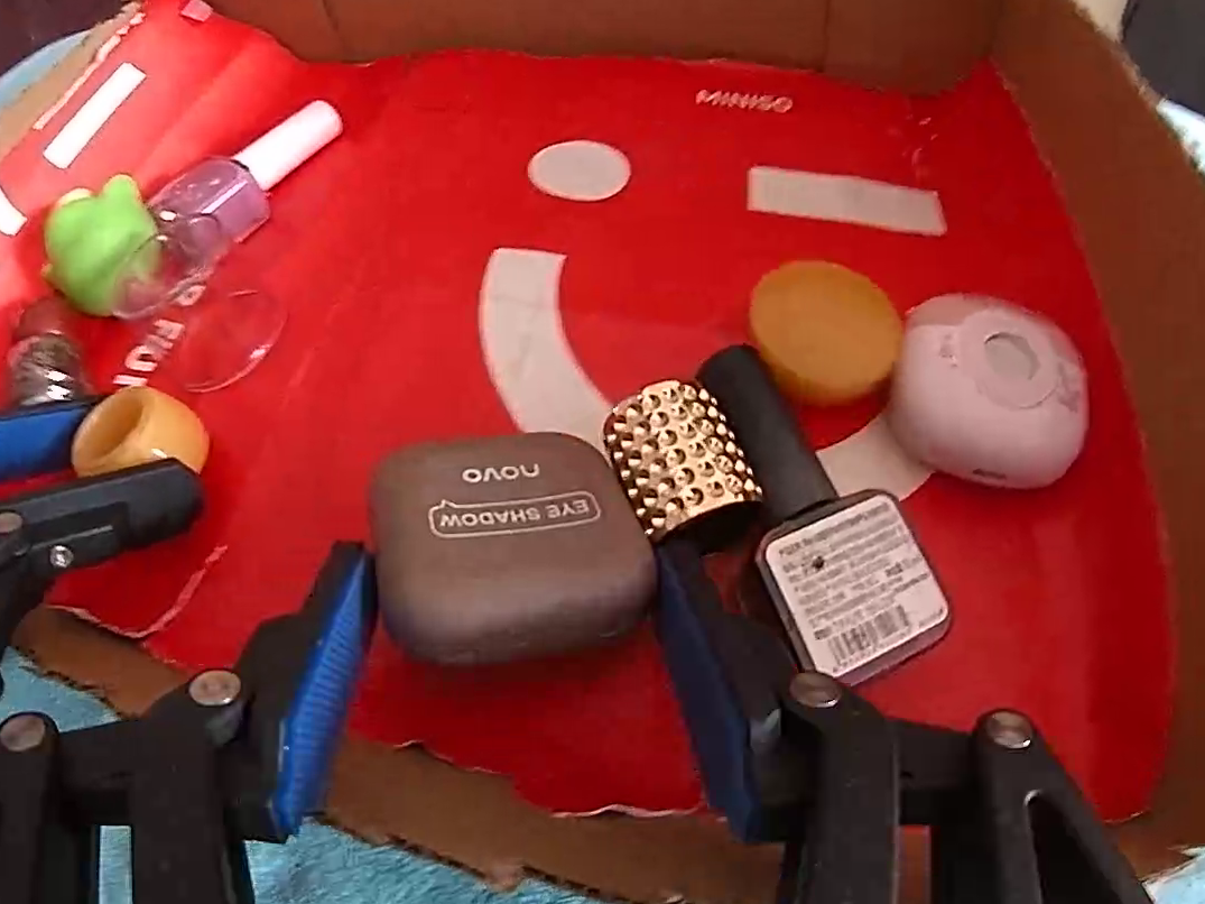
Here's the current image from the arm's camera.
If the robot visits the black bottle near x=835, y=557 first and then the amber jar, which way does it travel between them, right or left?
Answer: left
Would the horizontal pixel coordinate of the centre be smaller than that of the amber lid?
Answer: yes
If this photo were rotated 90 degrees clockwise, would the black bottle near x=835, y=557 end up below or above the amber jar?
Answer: below
